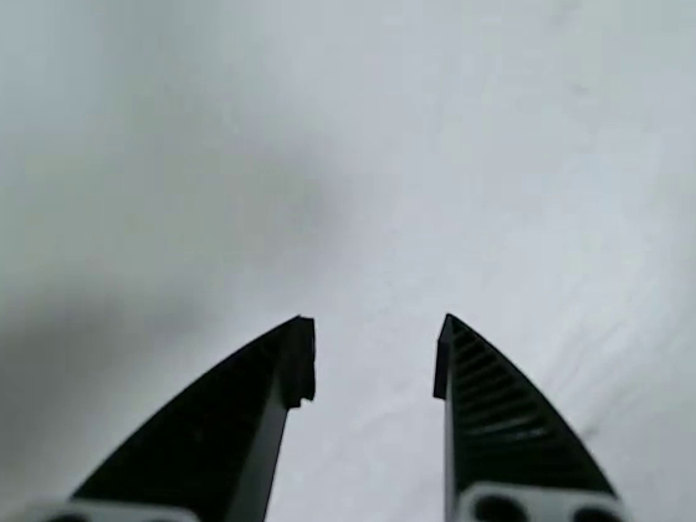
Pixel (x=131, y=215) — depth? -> approximately 0.189 metres
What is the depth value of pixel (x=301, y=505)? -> approximately 0.173 metres
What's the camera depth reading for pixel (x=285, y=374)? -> approximately 0.119 metres
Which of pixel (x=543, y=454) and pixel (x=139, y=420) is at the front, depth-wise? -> pixel (x=543, y=454)
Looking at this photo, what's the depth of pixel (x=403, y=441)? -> approximately 0.183 metres
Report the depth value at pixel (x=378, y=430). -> approximately 0.183 metres
